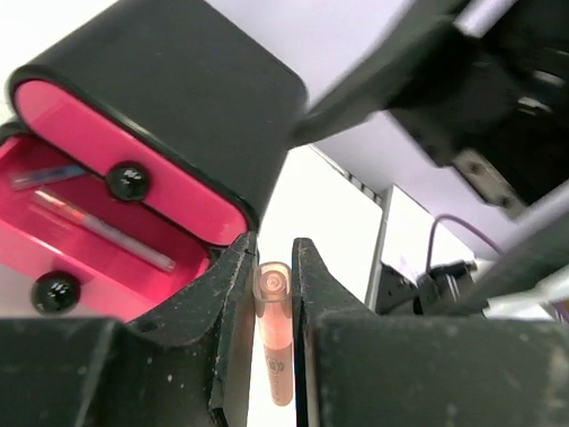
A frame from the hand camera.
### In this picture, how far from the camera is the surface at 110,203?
37.1 centimetres

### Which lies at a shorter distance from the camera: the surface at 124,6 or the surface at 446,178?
The surface at 124,6

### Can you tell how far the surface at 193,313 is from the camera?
8.4 centimetres

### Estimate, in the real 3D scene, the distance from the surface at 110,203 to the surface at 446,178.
59.5 centimetres

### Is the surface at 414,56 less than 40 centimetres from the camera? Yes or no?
Yes

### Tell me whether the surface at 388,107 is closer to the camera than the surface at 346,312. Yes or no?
No

